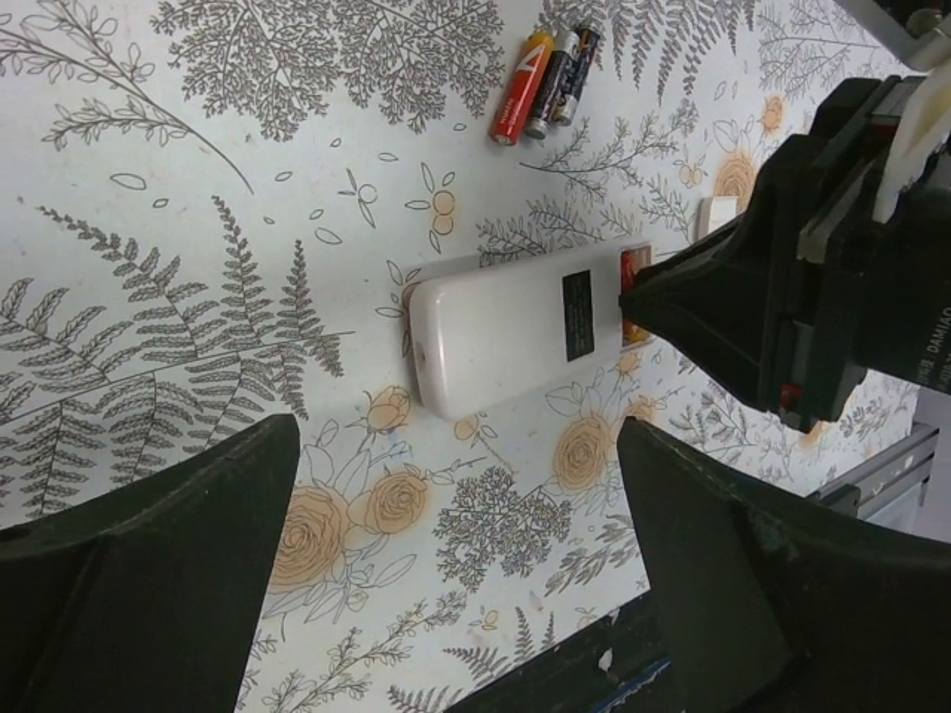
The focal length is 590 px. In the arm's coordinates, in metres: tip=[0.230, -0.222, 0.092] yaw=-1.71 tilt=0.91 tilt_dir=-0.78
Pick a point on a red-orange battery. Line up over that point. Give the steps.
Red-orange battery: at (523, 88)
Where the gripper would land: (332, 380)
Gap right in the picture ≈ 0.074 m
Gap up in the picture ≈ 0.106 m
Picture right, in the arm's axes = (cos(yaw), sin(yaw)) = (cos(-1.71), sin(-1.71)) = (-0.139, -0.990)
Picture up, in the arm's axes = (-sin(yaw), cos(yaw)) = (0.990, -0.139)
Move = gap right * picture right + gap up * picture up = 0.074 * (-0.139, -0.990) + 0.106 * (0.990, -0.139) = (0.095, -0.088) m
New position = tip + move = (0.230, -0.222) + (0.095, -0.088) = (0.325, -0.310) m
Length of the move = sqrt(0.095^2 + (-0.088)^2) = 0.129 m
Lined up already (within 0.02 m)? 0.129 >= 0.02, so no
